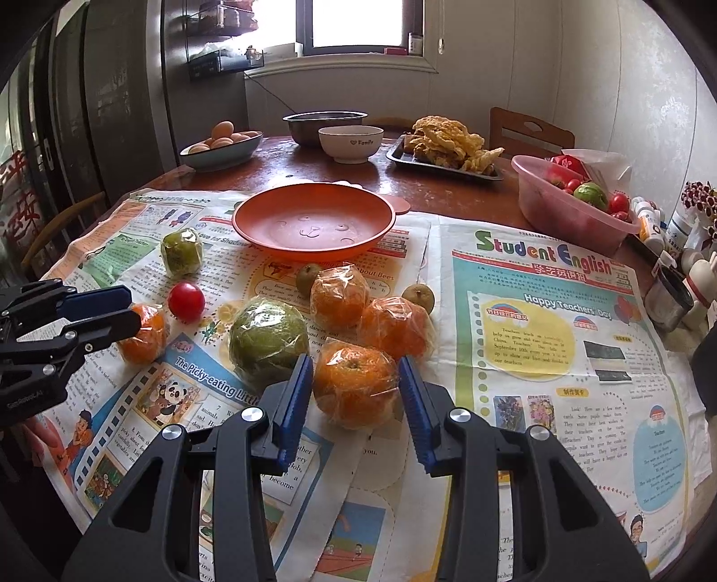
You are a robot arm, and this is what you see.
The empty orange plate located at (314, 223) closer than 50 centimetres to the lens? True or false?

True

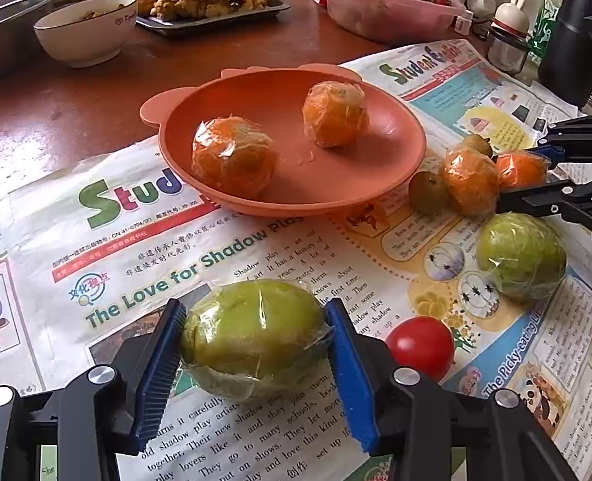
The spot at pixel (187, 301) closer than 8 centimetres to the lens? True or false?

False

